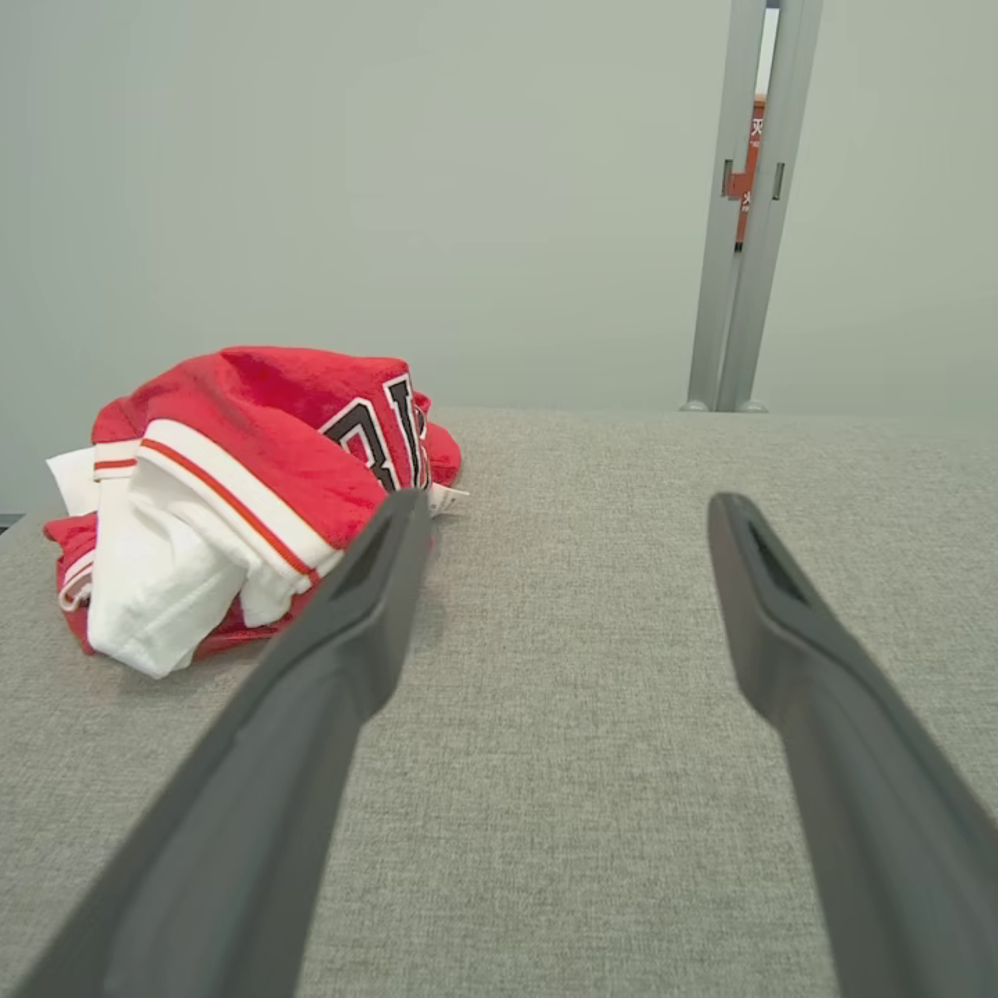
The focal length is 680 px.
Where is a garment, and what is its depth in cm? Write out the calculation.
Pixel: (236, 473)
Edges: (60, 598), (411, 384)
Apparent span = √((411 − 60)² + (598 − 384)²) = 411 px
Real span ≈ 16.0 cm
Distance = focal length × real span ÷ apparent span = 680 × 16.0 ÷ 411 = 26.5 cm
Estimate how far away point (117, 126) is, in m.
0.644
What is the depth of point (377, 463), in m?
0.272
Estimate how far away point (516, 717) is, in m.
0.240
